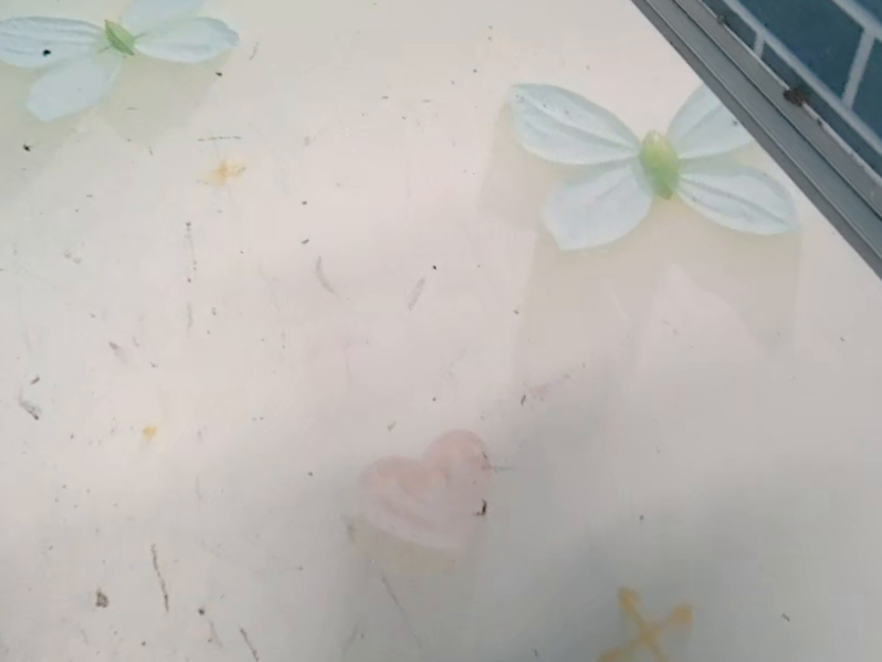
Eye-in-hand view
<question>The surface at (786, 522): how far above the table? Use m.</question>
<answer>Its height is 0.000 m.</answer>
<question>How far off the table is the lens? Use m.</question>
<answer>It's 0.191 m up.</answer>
